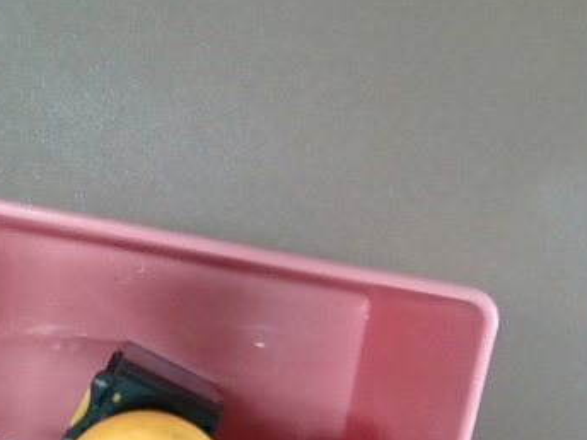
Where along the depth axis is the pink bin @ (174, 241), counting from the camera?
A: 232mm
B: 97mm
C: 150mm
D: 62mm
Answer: C
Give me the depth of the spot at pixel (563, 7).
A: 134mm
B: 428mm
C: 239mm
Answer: C
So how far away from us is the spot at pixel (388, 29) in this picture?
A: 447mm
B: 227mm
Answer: B
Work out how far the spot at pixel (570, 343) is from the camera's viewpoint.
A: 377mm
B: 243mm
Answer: B
